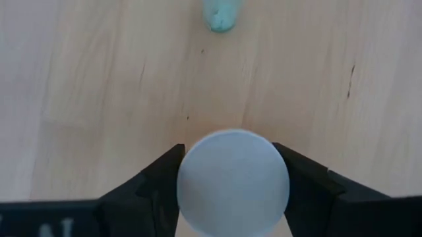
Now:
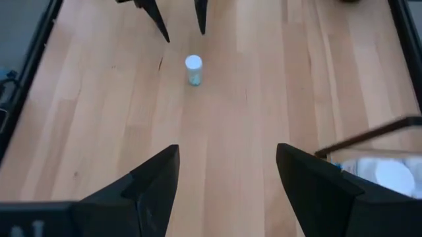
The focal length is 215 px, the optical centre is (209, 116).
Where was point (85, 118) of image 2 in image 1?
out of view
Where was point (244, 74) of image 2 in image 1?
[366, 13]
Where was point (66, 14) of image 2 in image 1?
out of view
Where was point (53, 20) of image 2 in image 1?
out of view
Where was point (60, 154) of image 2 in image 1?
out of view
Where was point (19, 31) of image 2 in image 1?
out of view
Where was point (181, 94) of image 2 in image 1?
[181, 53]
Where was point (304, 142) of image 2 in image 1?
out of view
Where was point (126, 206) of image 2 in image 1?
on the gripper
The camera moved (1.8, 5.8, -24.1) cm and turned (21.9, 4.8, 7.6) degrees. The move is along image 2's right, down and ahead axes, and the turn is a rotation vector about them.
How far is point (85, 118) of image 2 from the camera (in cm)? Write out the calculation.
In image 1: out of view, so can't triangulate
Estimated depth ≈ 37.1 cm
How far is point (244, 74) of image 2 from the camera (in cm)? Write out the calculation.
In image 1: (366, 13)
Lens distortion: small
Corrected for the turn = (366, 13) rotated by (-21.9, -4.8, -7.6) degrees = (318, 89)
Parallax in x = 318 - 244 = 74 px
Pixels from centre = 318 - 209 = 109 px
Depth = (focal length · move right - pixels from centre · move ahead) / parallax = (215 · 1.8 - 109 · (-24.1)) / 74 = (387 - (-2626.9)) / 74 = 3013.9 / 74 = 40.7 cm
